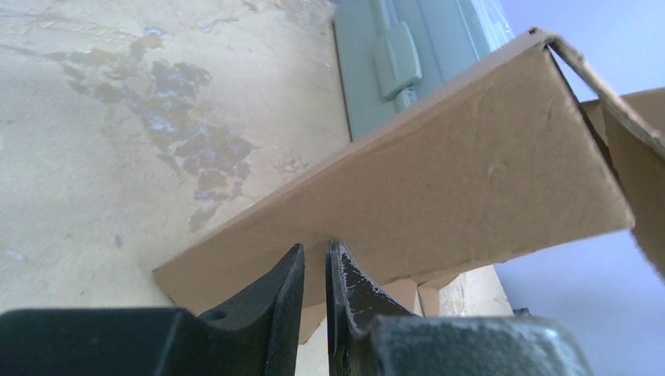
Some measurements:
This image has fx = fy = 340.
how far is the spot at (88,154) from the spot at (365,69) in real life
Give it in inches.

A straight line from the spot at (365,69) to the spot at (88,154) would be 13.7 inches long.

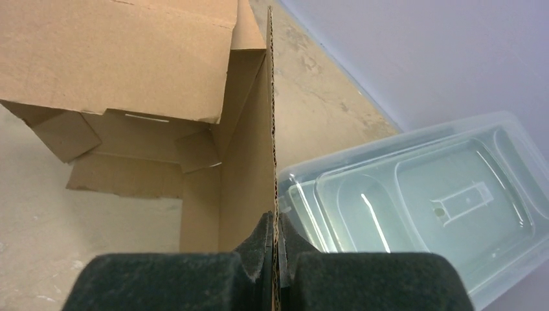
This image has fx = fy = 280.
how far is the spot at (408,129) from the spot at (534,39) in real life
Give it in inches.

A straight line from the spot at (534,39) to the spot at (408,129) would be 10.3 inches long.

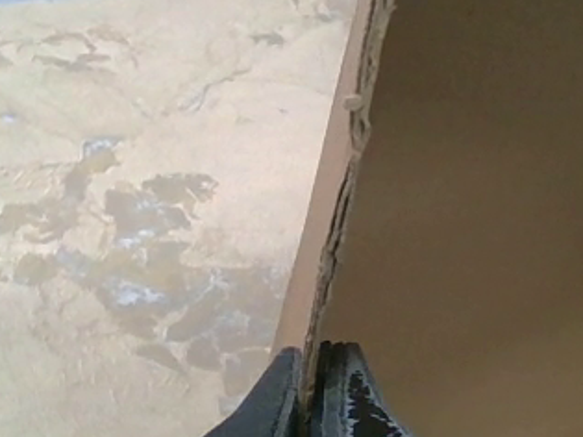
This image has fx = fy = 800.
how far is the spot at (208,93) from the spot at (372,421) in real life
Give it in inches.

A straight line from the spot at (372,421) to the spot at (208,93) would be 15.5 inches long.

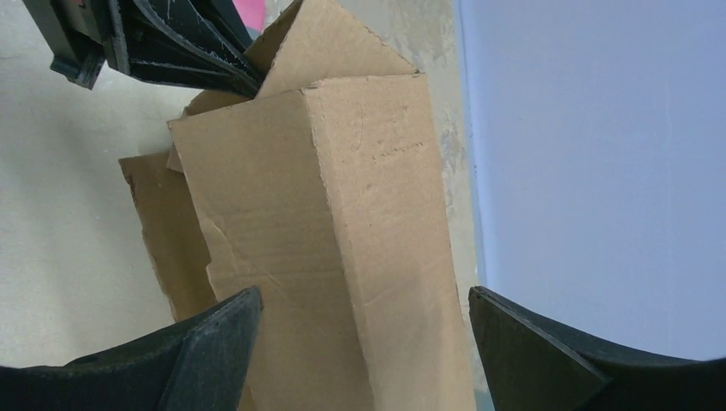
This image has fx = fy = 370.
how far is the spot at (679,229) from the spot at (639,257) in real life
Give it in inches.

A straight line from the spot at (639,257) to the spot at (679,229) would be 2.1 inches long.

